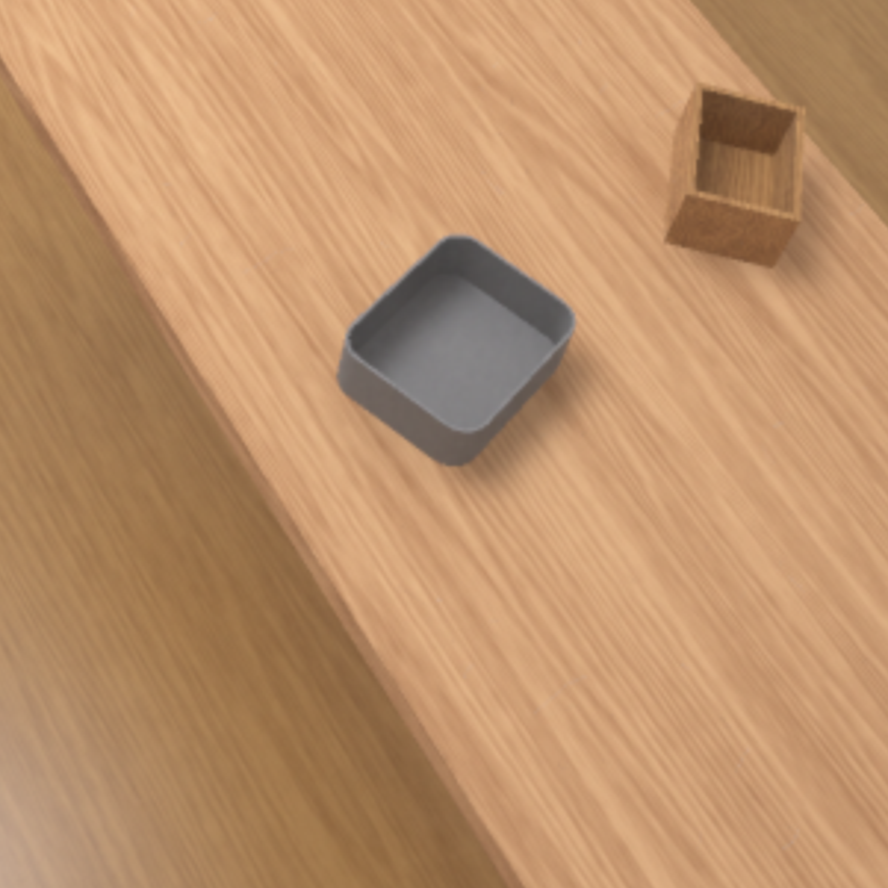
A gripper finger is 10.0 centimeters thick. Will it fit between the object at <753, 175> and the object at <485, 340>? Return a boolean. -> True
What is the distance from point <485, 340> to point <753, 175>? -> 29.8 centimeters
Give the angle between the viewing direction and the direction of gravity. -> 34°
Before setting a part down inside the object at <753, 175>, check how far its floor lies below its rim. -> 5.2 centimeters
